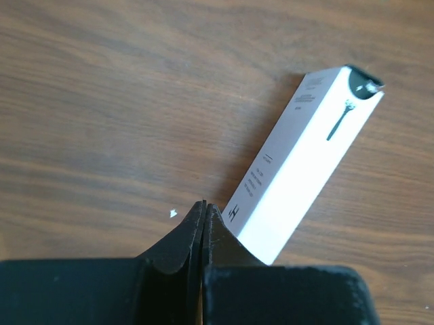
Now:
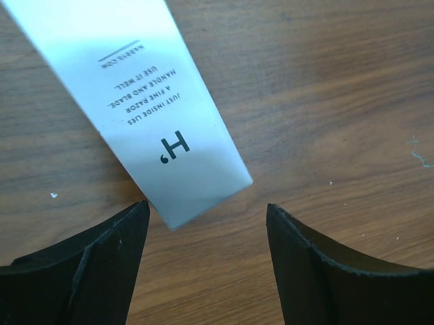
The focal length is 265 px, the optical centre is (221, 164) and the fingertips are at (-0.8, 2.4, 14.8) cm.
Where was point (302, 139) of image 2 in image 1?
[419, 269]
